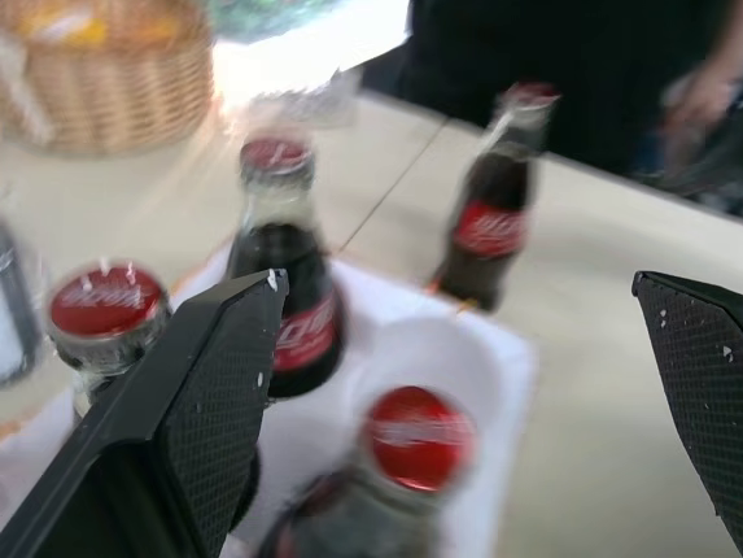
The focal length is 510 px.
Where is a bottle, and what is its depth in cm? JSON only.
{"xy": [488, 227], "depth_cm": 31.7}
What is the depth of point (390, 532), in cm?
12.0
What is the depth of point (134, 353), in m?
0.130
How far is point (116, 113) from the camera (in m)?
0.421
